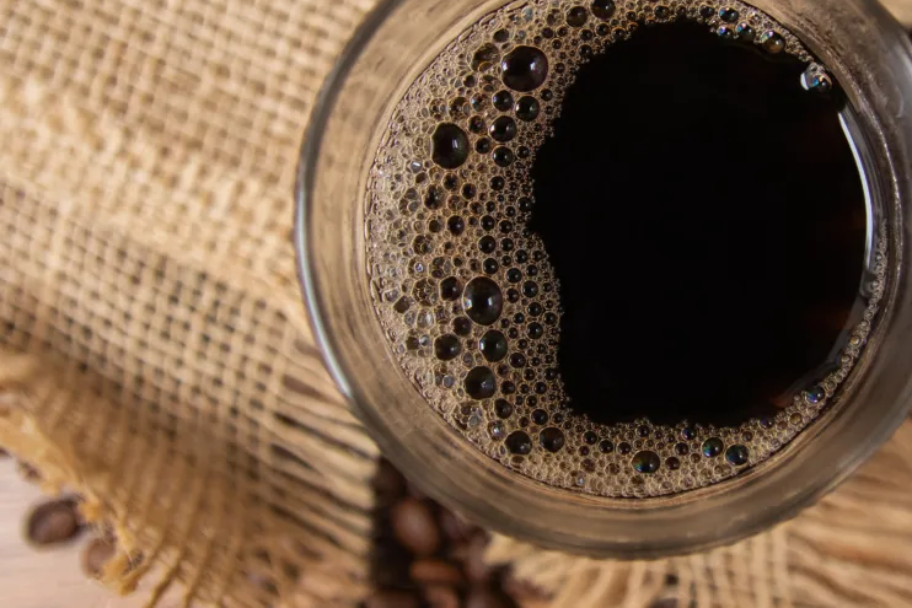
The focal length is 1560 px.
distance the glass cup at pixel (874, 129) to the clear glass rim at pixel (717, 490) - 5.0 centimetres.
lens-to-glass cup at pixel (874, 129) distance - 20.1 centimetres.
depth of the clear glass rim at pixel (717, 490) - 19.5 centimetres.
